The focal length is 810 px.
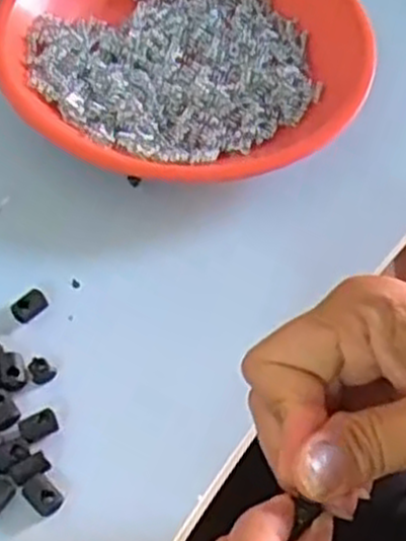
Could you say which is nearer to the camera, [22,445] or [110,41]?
[22,445]

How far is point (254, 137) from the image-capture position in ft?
1.39

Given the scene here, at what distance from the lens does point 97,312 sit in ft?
1.23

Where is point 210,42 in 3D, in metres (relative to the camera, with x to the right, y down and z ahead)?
(0.004, -0.126, 0.458)

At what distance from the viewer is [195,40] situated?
1.506 feet

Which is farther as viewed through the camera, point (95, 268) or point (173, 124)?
point (173, 124)

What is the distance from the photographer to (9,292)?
37.3 cm

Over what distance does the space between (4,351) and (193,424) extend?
0.09m

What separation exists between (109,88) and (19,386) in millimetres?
170

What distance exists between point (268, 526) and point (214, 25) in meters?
0.32

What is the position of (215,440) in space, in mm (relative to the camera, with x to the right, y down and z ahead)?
(5, 74, 350)

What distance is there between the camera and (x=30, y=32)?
0.45 meters

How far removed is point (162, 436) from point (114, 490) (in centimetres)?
3.4

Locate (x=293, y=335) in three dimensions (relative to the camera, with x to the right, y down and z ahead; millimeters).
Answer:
(29, 21, 260)

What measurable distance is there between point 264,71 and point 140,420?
0.679ft

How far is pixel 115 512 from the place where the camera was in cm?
31.8

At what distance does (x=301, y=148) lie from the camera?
15.87 inches

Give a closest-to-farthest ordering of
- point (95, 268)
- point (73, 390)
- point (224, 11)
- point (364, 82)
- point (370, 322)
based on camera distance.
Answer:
point (370, 322), point (73, 390), point (95, 268), point (364, 82), point (224, 11)

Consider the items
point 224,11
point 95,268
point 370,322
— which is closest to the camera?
point 370,322

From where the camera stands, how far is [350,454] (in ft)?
0.80

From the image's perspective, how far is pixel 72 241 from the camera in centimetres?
39.4

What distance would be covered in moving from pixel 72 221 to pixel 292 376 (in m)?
0.18

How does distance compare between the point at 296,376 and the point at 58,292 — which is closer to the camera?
the point at 296,376
